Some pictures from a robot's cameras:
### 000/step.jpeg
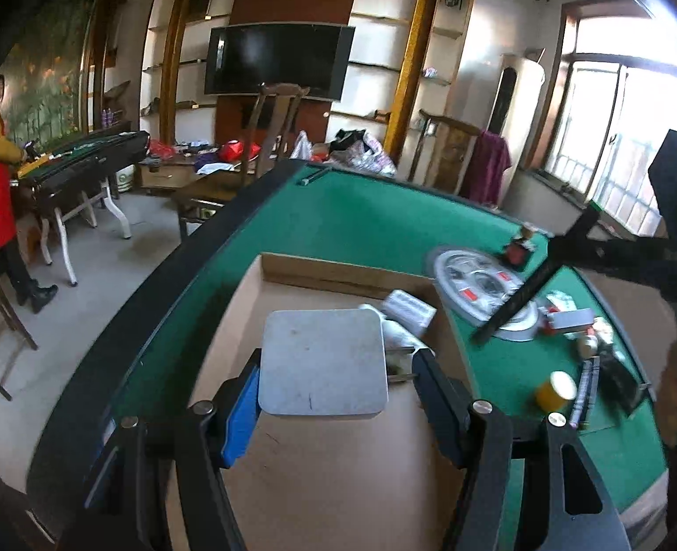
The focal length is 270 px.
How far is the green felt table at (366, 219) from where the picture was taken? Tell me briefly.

Around 48.6 centimeters.

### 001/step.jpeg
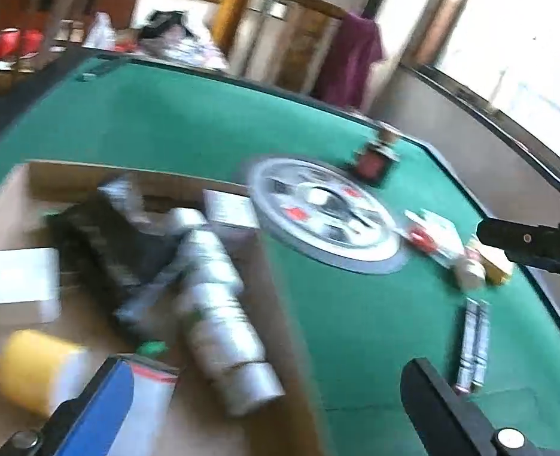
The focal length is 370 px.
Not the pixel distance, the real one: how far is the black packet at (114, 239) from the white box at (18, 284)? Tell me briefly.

6.8 centimeters or so.

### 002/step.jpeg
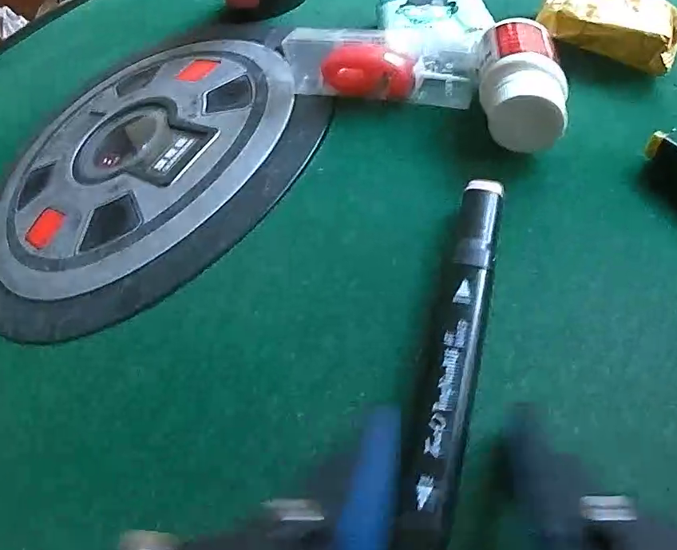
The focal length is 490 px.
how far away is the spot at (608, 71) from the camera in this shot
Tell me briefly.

Somewhere near 19.9 centimeters.

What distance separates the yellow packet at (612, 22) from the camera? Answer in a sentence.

It's 18.2 centimeters away.

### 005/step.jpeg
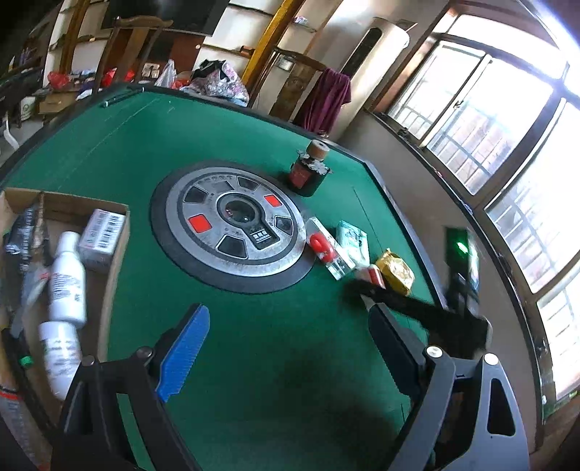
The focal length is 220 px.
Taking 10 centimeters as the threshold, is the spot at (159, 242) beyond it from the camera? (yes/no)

yes

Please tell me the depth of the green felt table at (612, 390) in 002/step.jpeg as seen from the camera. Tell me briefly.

11.8 centimeters from the camera.

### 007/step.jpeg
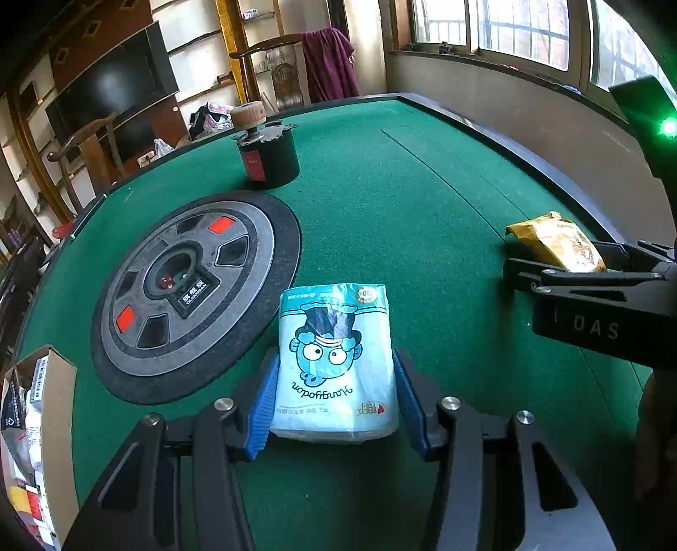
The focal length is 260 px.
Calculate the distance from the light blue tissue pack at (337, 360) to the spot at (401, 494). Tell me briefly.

Close to 7.0 centimeters.

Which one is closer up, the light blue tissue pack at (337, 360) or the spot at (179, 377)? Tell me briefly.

Going with the light blue tissue pack at (337, 360).

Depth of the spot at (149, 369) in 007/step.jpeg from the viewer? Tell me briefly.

About 13.6 centimeters.

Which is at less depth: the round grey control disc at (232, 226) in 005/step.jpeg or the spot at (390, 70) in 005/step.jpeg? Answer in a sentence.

The round grey control disc at (232, 226) in 005/step.jpeg is closer to the camera.

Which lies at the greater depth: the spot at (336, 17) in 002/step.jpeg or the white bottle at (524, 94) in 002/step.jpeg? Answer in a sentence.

The spot at (336, 17) in 002/step.jpeg is deeper.

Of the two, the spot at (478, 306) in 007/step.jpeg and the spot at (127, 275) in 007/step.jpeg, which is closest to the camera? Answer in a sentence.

The spot at (478, 306) in 007/step.jpeg is nearer the lens.

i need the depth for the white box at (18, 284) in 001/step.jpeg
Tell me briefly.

Estimated at 17.7 centimeters.

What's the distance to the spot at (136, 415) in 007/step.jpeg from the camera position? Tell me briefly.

Maybe 11.6 centimeters.

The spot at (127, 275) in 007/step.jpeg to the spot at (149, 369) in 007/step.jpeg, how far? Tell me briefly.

~12.7 centimeters

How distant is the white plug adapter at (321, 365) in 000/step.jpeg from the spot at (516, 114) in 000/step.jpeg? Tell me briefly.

About 216.3 centimeters.

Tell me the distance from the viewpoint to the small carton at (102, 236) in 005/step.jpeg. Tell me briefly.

About 13.5 centimeters.

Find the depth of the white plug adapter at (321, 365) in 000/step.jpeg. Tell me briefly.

Roughly 10.0 centimeters from the viewpoint.

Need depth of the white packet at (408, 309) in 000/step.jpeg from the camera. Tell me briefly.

Close to 25.2 centimeters.

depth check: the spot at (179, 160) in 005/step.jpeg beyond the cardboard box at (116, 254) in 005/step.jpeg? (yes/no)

yes

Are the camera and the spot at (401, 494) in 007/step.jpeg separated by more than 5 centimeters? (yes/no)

yes

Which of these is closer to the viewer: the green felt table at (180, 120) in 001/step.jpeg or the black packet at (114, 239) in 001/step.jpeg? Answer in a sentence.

The closer one is the black packet.

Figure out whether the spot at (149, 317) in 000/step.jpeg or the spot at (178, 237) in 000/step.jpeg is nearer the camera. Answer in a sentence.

The nearer one is the spot at (149, 317) in 000/step.jpeg.

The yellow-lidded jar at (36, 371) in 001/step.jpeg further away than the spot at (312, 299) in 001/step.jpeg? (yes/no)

no

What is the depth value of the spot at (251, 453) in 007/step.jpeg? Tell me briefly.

Depth: 6.0 centimeters.

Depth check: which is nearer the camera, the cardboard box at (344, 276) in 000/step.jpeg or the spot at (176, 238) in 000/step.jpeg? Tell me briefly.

The cardboard box at (344, 276) in 000/step.jpeg.

